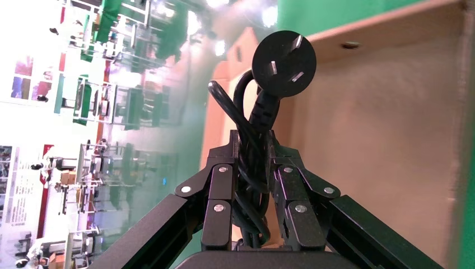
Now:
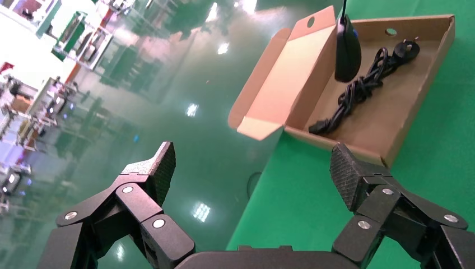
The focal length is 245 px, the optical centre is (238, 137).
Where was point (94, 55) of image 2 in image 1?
[109, 108]
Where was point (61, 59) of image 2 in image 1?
[84, 124]
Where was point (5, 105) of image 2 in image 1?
[57, 183]
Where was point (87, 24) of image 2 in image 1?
[92, 84]
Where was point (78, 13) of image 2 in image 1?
[80, 78]
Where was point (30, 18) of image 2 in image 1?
[45, 99]
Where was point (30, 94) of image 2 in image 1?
[72, 165]
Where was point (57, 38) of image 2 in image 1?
[73, 108]
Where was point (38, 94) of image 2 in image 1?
[77, 162]
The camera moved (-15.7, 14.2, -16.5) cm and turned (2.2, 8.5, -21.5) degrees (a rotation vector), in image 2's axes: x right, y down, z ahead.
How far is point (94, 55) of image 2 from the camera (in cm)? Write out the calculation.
In image 1: (109, 108)
Lens distortion: small
With the camera's turn undone = (109, 108) rotated by (-2.2, -8.5, 21.5) degrees = (81, 59)
Parallax in x = 81 - 94 = -13 px
Pixels from centre = 81 - 238 = -157 px
Depth = (focal length · move right - pixels from centre · move ahead) / parallax = (245 · (-15.7) - (-157) · (-16.5)) / (-13) = (-3846.5 - 2590.5) / (-13) = -6437 / (-13) = 495.2 cm
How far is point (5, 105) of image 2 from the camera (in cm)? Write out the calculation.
In image 1: (57, 183)
Lens distortion: small
With the camera's turn undone = (57, 183) rotated by (-2.2, -8.5, 21.5) degrees = (-14, 113)
Parallax in x = -14 - 5 = -19 px
Pixels from centre = -14 - 238 = -252 px
Depth = (focal length · move right - pixels from centre · move ahead) / parallax = (245 · (-15.7) - (-252) · (-16.5)) / (-19) = (-3846.5 - 4158) / (-19) = -8004.5 / (-19) = 421.3 cm
